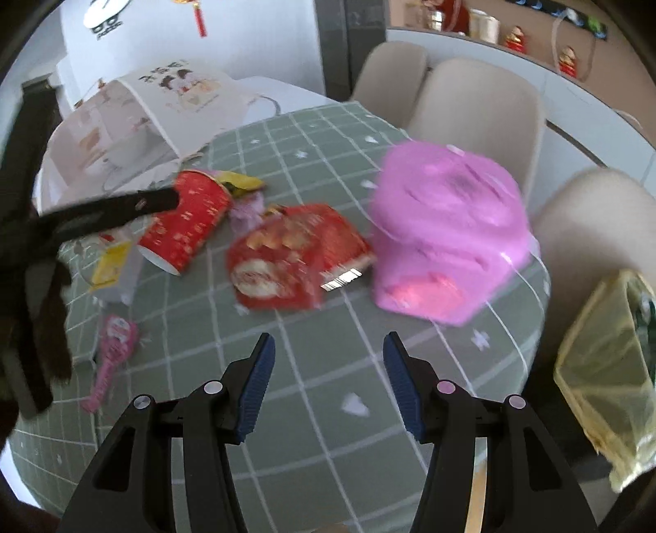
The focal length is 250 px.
Question: does the spot at (452, 138) sit further than 10 inches away from the lens
(Y/N)
Answer: Y

Question: How far off is the spot at (452, 206) from whoever took this picture, in inches? No need to be exact.
Answer: 4 inches

Question: At what distance from the camera does the spot at (235, 249) appear, in inches? No need to be exact.
Answer: 7 inches

Question: Is it the case that the spot at (404, 115) lies farther from the camera than the spot at (411, 416)? (Y/N)
Answer: Y

